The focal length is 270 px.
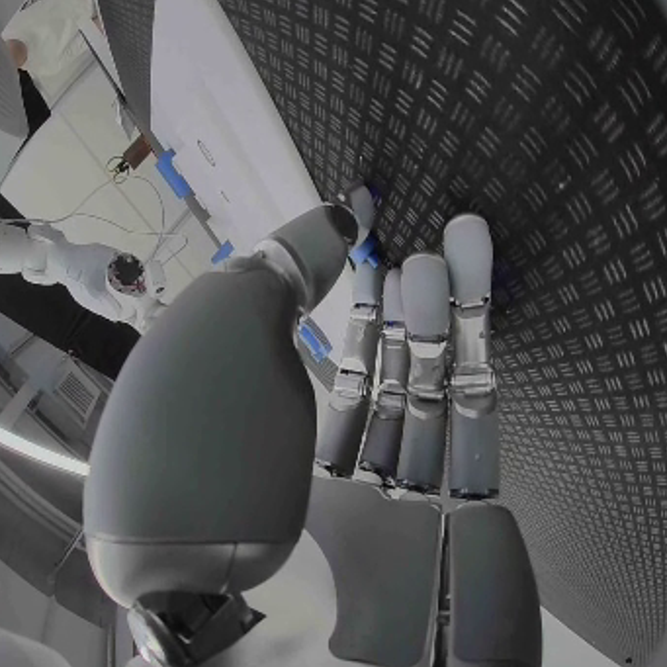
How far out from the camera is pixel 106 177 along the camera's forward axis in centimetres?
105.8

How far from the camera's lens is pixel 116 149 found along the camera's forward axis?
3.363 ft

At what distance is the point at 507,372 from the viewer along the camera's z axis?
11.9 cm

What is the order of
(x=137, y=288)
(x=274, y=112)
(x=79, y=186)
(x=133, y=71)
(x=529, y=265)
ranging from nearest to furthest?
(x=529, y=265) < (x=274, y=112) < (x=133, y=71) < (x=137, y=288) < (x=79, y=186)

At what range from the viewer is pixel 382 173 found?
0.334ft

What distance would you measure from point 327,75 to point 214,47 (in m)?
0.073

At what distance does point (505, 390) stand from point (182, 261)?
1912mm

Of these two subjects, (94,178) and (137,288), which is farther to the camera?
(94,178)

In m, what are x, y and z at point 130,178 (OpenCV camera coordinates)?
(-1.167, -0.722, 1.148)

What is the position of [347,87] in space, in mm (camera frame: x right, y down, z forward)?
(7, -71, 80)

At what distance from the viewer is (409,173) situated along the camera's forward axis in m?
0.091

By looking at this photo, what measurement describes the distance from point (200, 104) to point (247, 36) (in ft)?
0.281

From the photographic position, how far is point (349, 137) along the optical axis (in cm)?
10.0

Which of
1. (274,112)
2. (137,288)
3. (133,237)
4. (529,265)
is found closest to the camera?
(529,265)

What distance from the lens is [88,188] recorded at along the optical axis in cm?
101.7

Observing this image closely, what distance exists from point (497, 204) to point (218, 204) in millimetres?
281

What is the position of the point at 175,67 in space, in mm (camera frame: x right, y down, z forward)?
(-112, -157, 133)

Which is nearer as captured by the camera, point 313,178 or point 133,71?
point 313,178

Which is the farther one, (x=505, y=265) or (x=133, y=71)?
(x=133, y=71)

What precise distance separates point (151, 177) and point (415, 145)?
67.35 inches

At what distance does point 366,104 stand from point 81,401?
13.718 feet

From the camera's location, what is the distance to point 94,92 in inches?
31.87

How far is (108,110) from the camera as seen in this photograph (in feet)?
2.944
